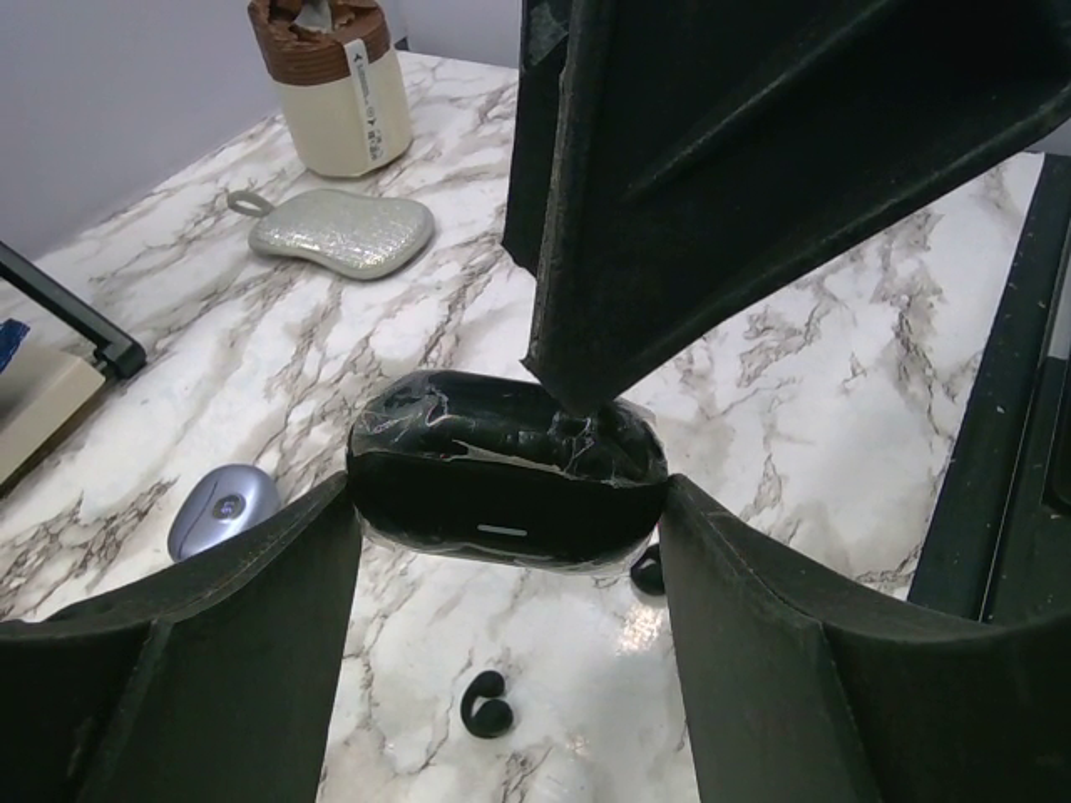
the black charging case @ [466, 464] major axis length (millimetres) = 63
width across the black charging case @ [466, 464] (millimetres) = 37
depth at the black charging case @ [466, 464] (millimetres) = 125
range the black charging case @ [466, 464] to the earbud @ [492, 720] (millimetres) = 189
